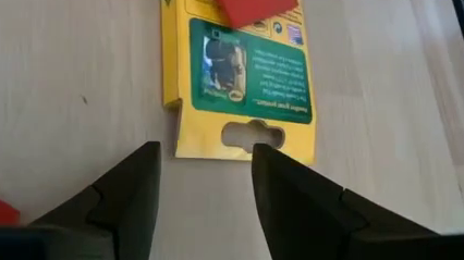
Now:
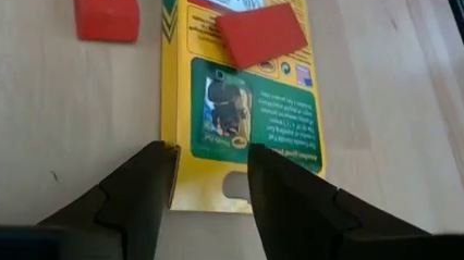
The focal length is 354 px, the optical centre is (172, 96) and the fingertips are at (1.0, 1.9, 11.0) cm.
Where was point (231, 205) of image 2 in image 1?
[230, 153]
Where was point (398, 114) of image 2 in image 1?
[387, 71]
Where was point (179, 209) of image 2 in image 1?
[181, 156]
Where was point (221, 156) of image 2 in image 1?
[220, 108]
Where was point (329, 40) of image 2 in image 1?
[321, 0]
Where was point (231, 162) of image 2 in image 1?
[229, 114]
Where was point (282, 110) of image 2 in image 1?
[275, 66]
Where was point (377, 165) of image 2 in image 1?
[365, 114]
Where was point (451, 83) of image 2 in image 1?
[440, 45]
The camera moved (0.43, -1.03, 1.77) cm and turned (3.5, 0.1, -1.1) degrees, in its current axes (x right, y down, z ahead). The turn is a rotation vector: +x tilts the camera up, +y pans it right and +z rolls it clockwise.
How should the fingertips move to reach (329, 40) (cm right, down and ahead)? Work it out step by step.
Match in image 1: (321, 0)
Lens distortion: small, but the parallax is too slight for a reliable depth
Estimated depth ~ 16.9 cm
Right of the camera = (x - centre x) * depth / focal length = (329 - 172) * 16.9 / 354 = 7.5 cm
Down from the camera = (y - centre y) * depth / focal length = (40 - 96) * 16.9 / 354 = -2.7 cm
Offset = (right, down, depth) - fingertips = (7.5, -2.7, 16.9) - (1.0, 1.9, 11.0) = (6.5, -4.6, 5.9) cm
Between the fingers? no
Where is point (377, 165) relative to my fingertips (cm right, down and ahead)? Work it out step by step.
Match in image 1: (365, 114)
Lens distortion: small
With the camera's turn undone = (365, 114) rotated by (-3.5, -0.1, 1.1) degrees = (365, 139)
Disparity in y = 139 - 165 = -26 px
Pixels from centre = 139 - 96 = 43 px
Depth = (focal length * move down - pixels from centre * move ahead) / disparity = (354 * (-1.03) - 43 * 1.77) / (-26) = (-364.62 - 76.11) / (-26) = -440.73 / (-26) = 17.0 cm
Right of the camera ~ 10.0 cm
Down from the camera ~ 3.4 cm
Offset = (right, down, depth) - fingertips = (10.0, 3.4, 17.0) - (1.0, 1.9, 11.0) = (9.0, 1.5, 6.0) cm
Between the fingers? no
